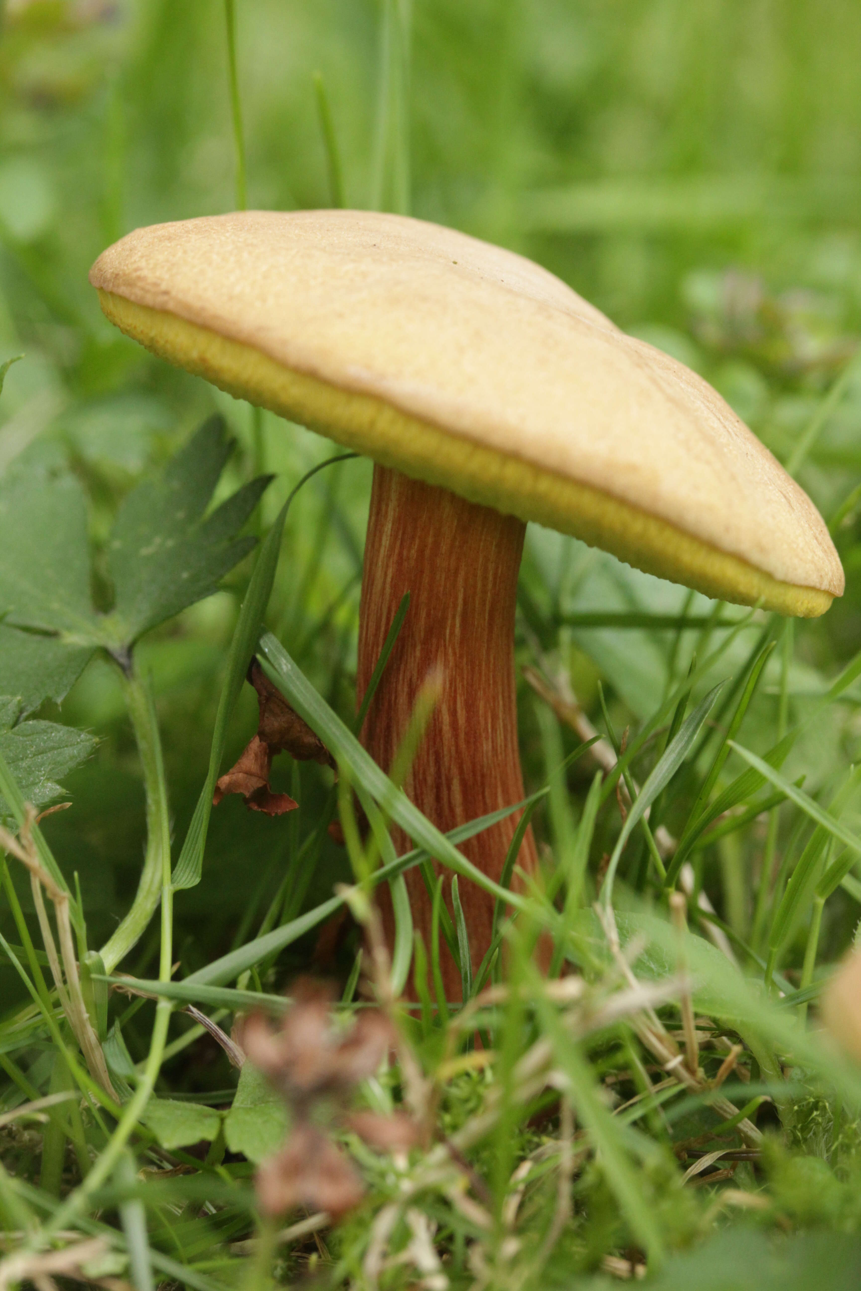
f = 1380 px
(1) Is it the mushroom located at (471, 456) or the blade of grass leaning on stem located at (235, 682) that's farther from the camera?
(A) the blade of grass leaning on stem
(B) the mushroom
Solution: (A) the blade of grass leaning on stem
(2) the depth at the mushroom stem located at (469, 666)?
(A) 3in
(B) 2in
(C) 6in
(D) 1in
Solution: (C) 6in
